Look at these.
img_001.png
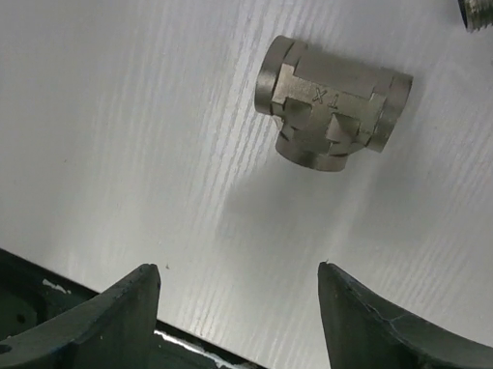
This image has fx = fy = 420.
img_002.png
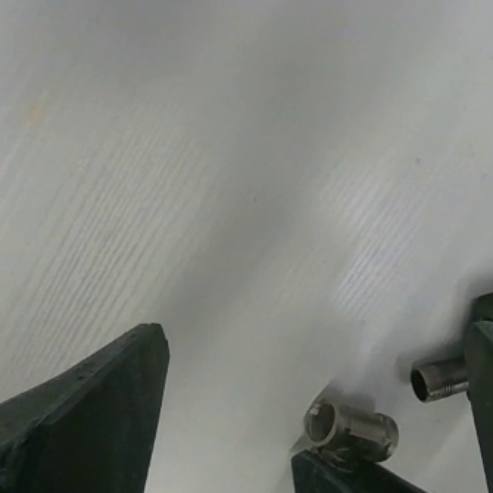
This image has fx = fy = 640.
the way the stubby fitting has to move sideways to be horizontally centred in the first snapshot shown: left.
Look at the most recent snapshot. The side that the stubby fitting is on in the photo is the right.
